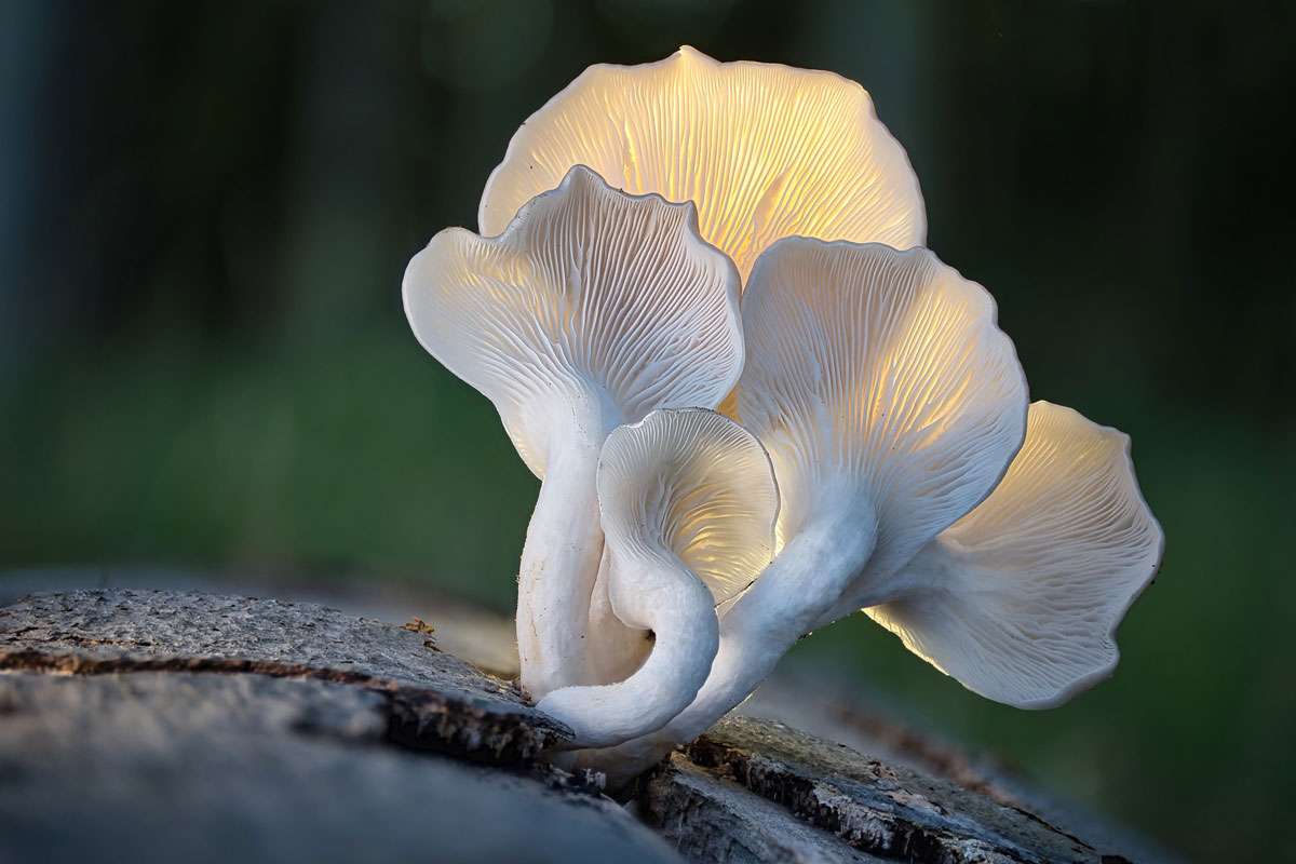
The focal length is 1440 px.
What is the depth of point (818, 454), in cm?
19.4
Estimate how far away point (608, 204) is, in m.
0.184
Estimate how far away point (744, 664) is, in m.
0.182
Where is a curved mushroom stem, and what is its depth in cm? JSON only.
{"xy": [756, 634], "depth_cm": 18.2}
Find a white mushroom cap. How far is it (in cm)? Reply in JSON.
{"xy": [855, 440], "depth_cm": 19.2}
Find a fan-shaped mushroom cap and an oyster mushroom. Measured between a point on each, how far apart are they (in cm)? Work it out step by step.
Fan-shaped mushroom cap: at (576, 364), depth ≈ 19.7 cm
Oyster mushroom: at (727, 170), depth ≈ 20.6 cm
Offset across the image ≈ 3.5 cm
Depth offset = 20.6 - 19.7 = 0.9 cm
Distance = √(offset across the image² + depth offset²) = √(3.5² + 0.9²) = 3.6 cm
